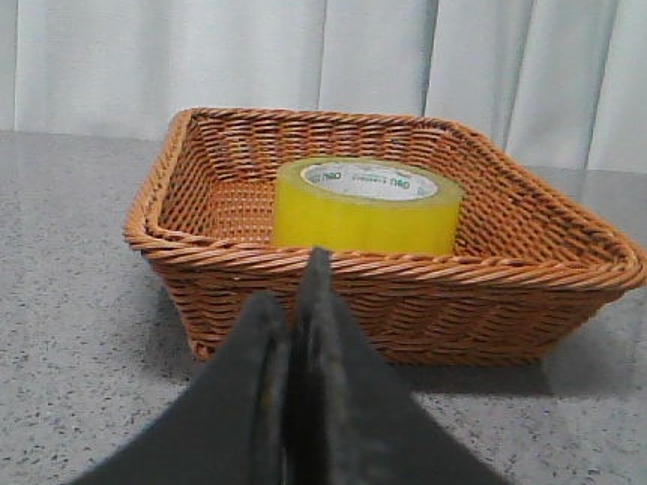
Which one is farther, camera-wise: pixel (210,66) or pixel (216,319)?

pixel (210,66)

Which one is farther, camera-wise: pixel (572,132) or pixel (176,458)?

pixel (572,132)

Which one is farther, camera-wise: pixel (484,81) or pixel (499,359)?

pixel (484,81)

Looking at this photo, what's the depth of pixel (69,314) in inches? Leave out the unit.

15.0

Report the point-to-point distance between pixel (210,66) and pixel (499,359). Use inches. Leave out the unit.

19.7

